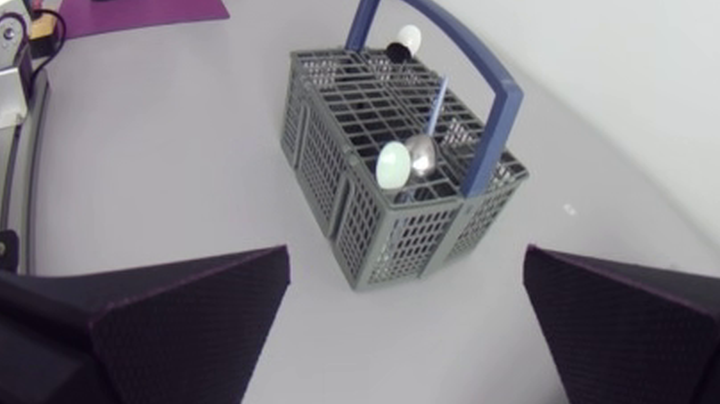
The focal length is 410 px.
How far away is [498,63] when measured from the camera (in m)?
0.251

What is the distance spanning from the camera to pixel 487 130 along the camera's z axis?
0.844ft

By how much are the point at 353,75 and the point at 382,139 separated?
89mm

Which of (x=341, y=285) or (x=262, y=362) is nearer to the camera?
(x=262, y=362)

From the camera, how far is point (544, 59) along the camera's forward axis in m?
0.756

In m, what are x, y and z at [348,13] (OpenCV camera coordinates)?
(-0.032, -0.398, 0.794)

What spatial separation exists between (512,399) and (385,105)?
287 millimetres

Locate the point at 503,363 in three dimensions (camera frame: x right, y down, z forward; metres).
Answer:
(0.124, 0.150, 0.330)

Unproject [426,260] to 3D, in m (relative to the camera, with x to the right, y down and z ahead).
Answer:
(0.057, 0.052, 0.349)

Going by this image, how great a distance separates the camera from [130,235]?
1.100ft

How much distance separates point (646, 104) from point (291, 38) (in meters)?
0.659

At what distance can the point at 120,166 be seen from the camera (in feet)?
1.257

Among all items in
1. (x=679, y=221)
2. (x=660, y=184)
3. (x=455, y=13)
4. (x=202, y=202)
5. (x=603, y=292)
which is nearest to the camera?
(x=603, y=292)

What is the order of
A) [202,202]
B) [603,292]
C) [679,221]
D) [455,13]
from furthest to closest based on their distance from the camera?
[455,13]
[679,221]
[202,202]
[603,292]

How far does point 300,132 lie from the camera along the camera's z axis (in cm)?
39.5

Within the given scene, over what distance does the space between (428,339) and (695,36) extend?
2.132ft

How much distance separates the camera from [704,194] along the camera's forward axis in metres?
0.528

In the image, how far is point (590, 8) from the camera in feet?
2.048

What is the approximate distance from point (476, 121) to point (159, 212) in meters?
0.318

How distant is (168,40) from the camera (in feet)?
1.881

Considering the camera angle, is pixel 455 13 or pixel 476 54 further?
pixel 455 13

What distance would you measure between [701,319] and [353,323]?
31.1cm

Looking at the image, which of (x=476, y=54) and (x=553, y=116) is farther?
(x=553, y=116)
